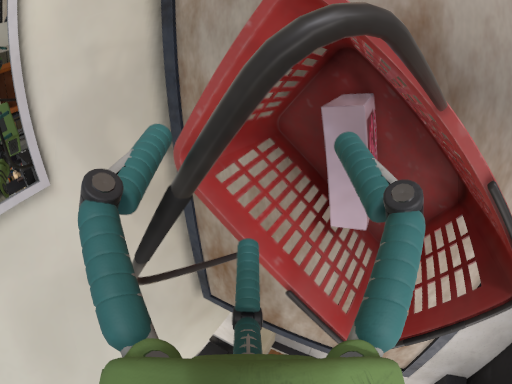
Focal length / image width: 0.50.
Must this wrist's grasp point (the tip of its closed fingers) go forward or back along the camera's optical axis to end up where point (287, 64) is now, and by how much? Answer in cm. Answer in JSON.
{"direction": "back", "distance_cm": 6.9}

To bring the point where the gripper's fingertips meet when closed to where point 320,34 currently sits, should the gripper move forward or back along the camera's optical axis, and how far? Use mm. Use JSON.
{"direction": "back", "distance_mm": 75}

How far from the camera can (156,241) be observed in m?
0.14

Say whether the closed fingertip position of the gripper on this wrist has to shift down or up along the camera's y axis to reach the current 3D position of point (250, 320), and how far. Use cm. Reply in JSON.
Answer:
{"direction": "down", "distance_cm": 7.1}

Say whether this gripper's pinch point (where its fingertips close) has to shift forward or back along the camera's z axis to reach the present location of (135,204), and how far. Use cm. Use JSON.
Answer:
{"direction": "back", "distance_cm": 5.1}

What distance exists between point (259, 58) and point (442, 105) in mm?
157

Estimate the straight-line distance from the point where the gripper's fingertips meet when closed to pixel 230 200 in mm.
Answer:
237

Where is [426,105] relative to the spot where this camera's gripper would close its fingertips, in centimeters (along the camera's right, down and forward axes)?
(14.7, -7.0, 4.7)

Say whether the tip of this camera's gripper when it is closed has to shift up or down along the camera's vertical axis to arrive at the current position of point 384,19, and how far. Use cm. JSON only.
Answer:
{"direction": "up", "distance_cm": 4.6}

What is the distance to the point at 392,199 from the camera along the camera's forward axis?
7.4cm

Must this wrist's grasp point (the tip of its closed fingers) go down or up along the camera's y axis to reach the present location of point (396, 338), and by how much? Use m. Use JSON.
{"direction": "down", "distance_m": 0.040}

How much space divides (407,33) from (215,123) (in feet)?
0.23

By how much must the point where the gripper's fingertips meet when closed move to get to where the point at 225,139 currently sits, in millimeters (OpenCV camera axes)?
(-8, -14, -49)

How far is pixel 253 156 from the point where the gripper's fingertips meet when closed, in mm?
439

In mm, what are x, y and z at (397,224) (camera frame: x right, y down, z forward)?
(43, 10, 69)

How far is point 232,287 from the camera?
0.86 m

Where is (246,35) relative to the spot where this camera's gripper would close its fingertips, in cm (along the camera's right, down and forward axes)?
(-0.7, -14.6, 8.4)

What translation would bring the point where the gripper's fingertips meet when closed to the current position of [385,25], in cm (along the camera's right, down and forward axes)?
(4.0, -4.6, -7.2)

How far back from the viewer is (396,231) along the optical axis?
0.221ft
